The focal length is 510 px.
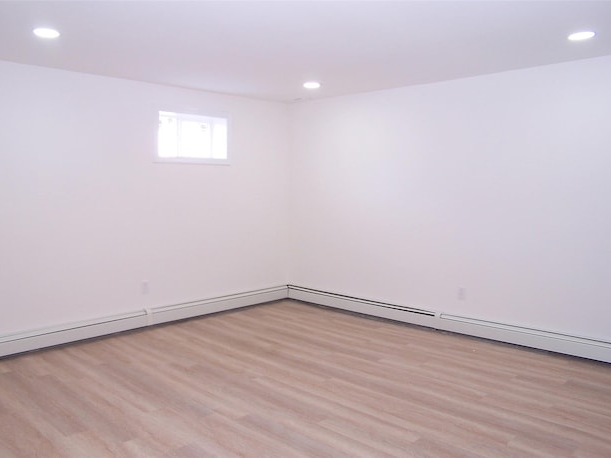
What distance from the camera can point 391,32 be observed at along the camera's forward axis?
3.27 metres

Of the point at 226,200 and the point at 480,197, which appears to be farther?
the point at 226,200

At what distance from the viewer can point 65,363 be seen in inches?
156

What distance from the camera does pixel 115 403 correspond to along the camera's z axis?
3.25 m

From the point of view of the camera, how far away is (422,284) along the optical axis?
5.13 meters

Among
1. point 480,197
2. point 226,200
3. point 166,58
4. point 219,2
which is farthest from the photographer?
point 226,200

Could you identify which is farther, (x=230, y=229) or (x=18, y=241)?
(x=230, y=229)

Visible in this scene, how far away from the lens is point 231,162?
570 centimetres

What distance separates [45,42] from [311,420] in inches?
120

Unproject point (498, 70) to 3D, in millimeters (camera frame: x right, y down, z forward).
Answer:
(1643, -1349, 4386)

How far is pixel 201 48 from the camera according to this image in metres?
3.67

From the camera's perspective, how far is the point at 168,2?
278 cm

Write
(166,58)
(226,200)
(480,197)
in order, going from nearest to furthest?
(166,58) < (480,197) < (226,200)

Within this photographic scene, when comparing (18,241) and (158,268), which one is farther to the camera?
(158,268)

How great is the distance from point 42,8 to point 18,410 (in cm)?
237

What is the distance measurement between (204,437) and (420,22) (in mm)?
2699

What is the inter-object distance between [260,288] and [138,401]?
285 centimetres

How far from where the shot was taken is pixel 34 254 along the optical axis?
4.26m

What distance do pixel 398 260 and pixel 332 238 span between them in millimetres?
903

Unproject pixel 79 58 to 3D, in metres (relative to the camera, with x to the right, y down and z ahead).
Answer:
(-1.75, -1.32, 3.96)

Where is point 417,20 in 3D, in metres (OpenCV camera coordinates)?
(0.66, -1.23, 3.04)

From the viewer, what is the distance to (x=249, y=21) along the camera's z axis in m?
3.07

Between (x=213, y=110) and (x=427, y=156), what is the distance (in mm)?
2285
